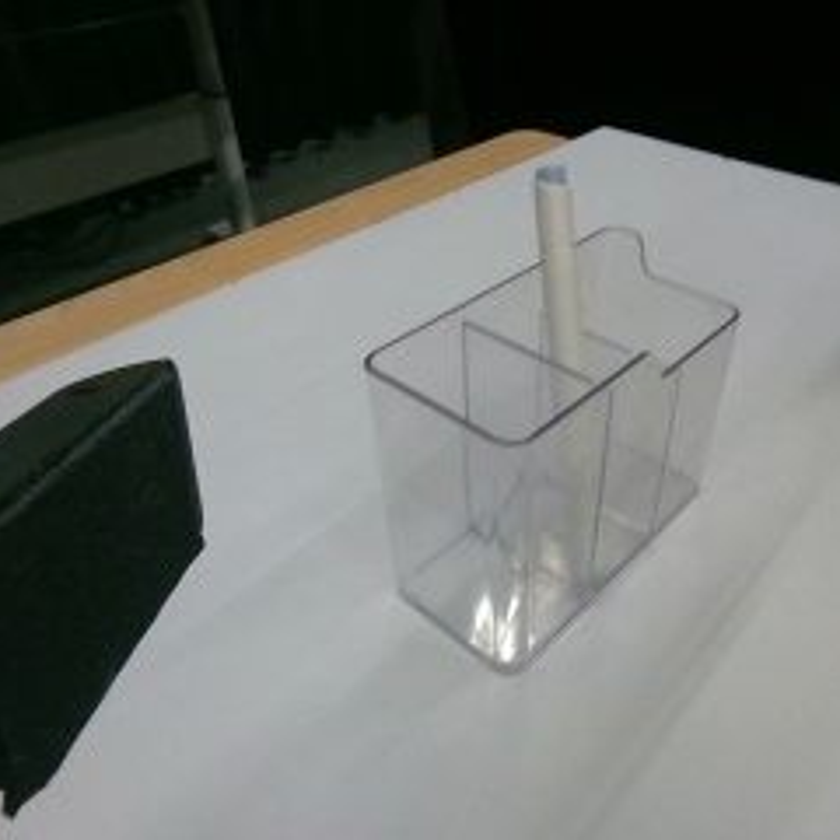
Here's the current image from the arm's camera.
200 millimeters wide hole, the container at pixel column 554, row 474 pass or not Yes
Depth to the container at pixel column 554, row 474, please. About 0.211 meters
